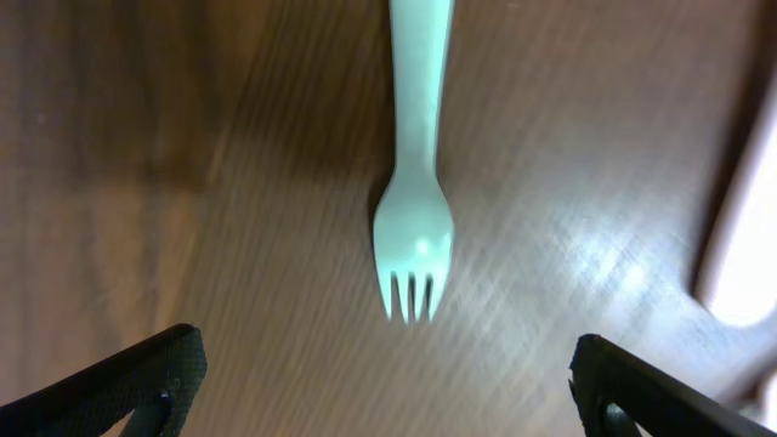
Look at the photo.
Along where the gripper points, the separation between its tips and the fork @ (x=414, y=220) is 43 mm.
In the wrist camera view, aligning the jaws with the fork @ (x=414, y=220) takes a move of 9 mm to the right and 17 mm up.
